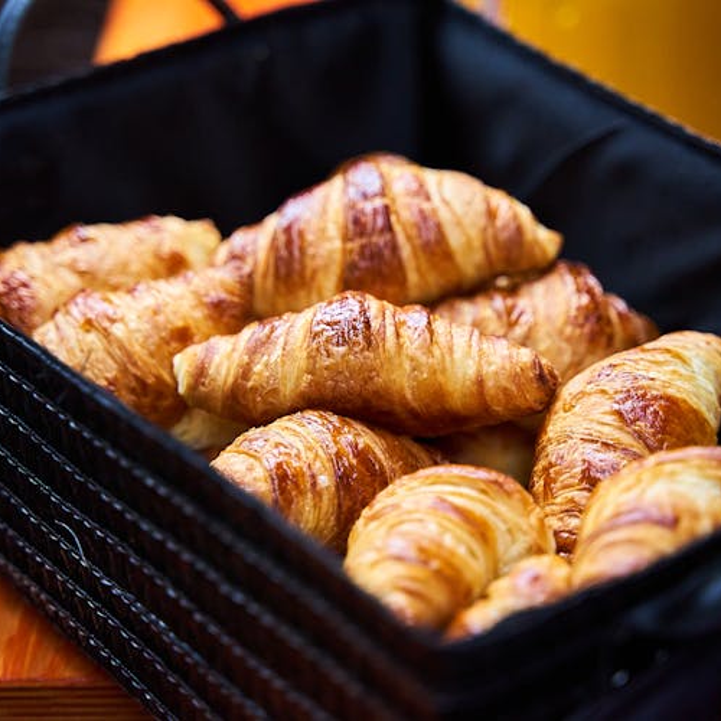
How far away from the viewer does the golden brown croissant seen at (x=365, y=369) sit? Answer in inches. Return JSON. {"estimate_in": 23.5}
